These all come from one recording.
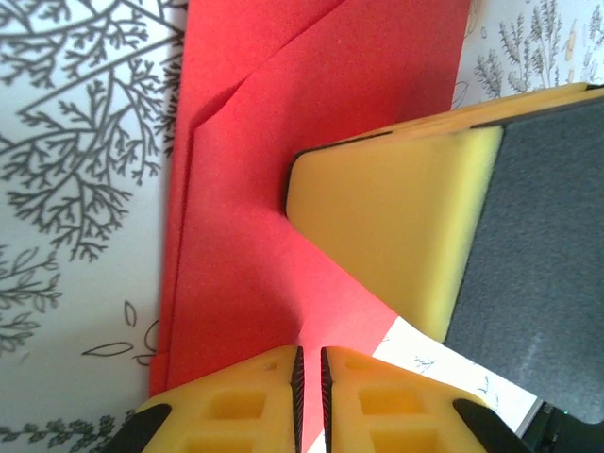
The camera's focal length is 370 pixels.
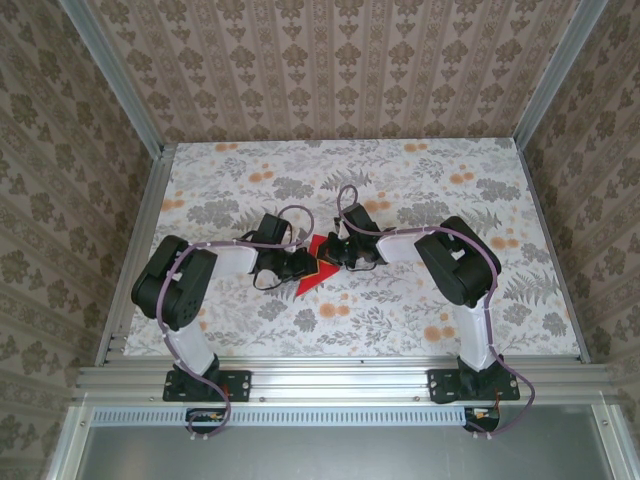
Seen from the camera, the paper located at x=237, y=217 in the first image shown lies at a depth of 2.9 in.
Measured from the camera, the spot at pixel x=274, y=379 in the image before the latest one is 2.8 in away.
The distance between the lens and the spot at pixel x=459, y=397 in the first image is 2.5 in.
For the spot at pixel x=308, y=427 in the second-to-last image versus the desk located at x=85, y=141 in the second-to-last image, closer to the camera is the desk located at x=85, y=141 in the second-to-last image.
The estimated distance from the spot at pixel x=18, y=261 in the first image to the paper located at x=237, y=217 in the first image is 1.4 in.
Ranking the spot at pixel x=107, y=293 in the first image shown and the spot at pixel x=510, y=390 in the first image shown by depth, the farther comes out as the spot at pixel x=510, y=390 in the first image shown.
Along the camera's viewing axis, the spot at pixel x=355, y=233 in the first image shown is 2.6 in out.
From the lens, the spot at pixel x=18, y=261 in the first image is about 2.0 in away.
